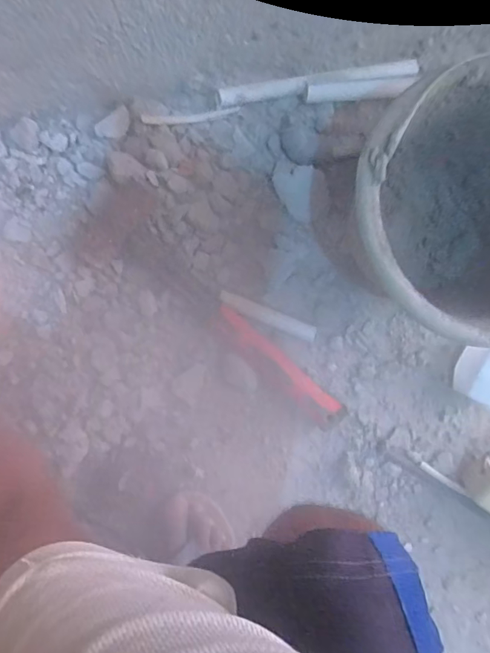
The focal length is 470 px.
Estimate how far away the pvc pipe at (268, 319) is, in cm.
58.1
